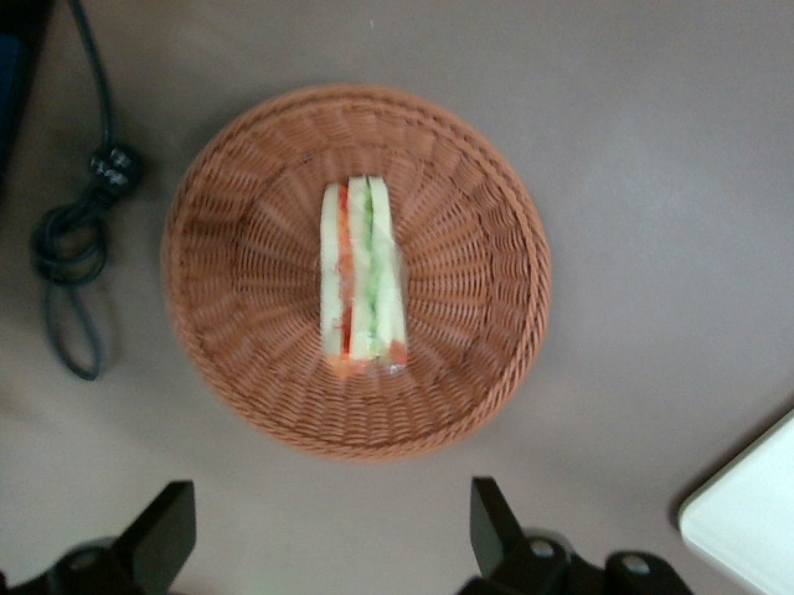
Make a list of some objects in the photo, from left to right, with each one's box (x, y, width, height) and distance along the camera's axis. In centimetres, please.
1. black coiled cable: [31, 0, 112, 381], 40.6 cm
2. brown wicker basket: [163, 86, 388, 374], 39.0 cm
3. wrapped sandwich: [321, 176, 86, 202], 29.9 cm

